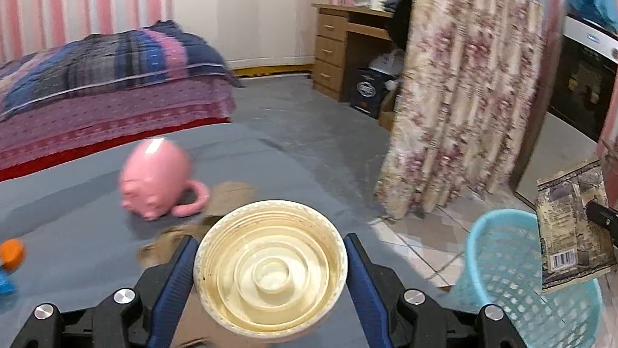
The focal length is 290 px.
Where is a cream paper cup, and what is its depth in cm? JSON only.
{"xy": [269, 273], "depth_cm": 10.7}
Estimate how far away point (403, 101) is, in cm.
82.1
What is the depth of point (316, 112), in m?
1.973
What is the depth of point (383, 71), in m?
1.883
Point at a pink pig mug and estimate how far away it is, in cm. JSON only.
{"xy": [154, 177], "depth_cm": 29.5}
